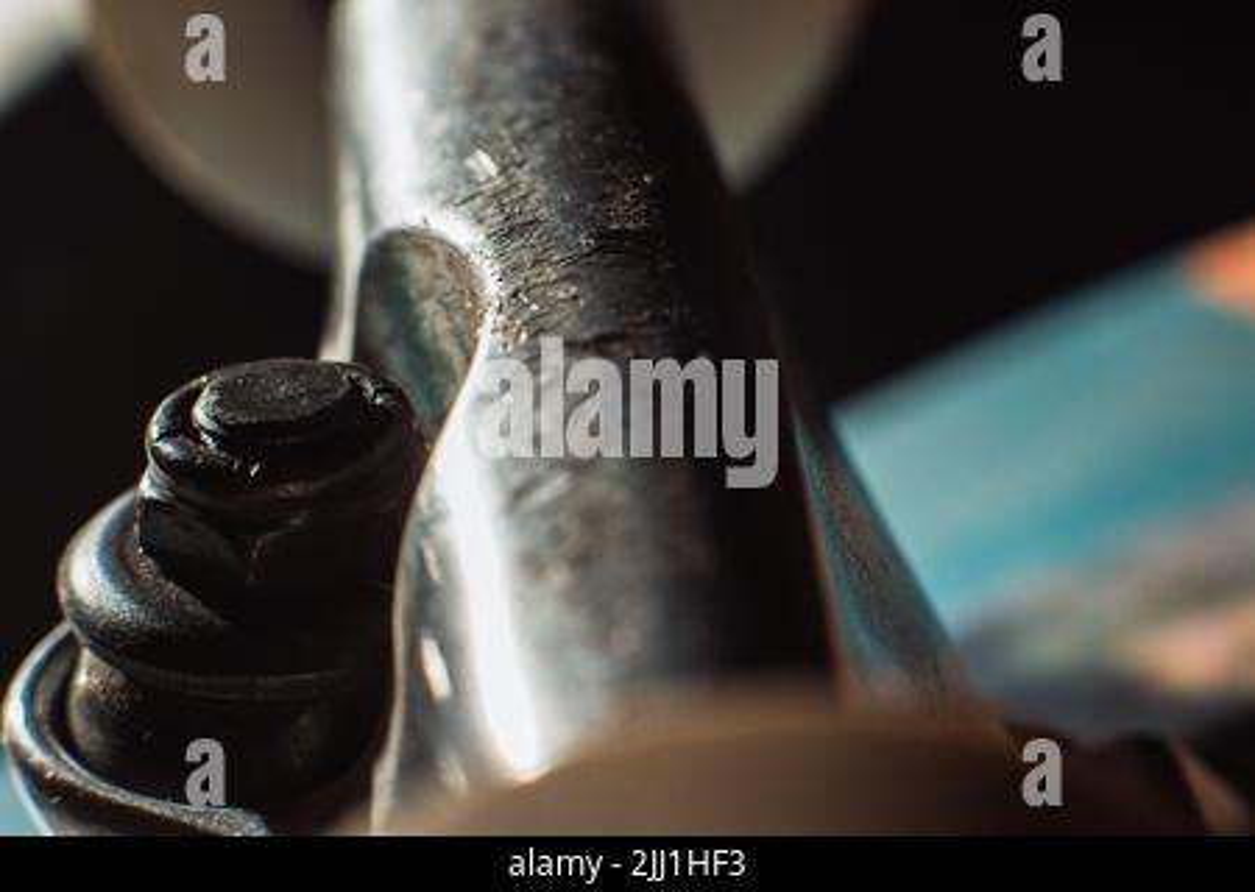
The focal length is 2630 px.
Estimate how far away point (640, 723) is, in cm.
10.3
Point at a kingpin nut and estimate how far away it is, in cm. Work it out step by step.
Position in the image: (274, 480)
Endpoints: (140, 542), (408, 422)
Size in pixels = √((408 − 140)² + (542 − 422)²) = 294 px
Real size ≈ 1.5 cm
Depth = focal length × real size / size in pixels = 2630 × 1.5 / 294 = 13.4 cm
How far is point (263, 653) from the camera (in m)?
0.137
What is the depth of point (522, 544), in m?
0.117
